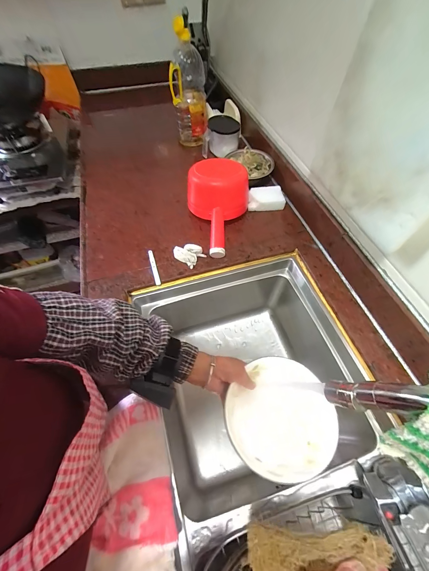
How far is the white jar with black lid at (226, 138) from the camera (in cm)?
80.1
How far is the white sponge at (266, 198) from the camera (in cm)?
68.4
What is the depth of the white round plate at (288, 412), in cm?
39.4
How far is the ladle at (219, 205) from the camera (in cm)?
59.5
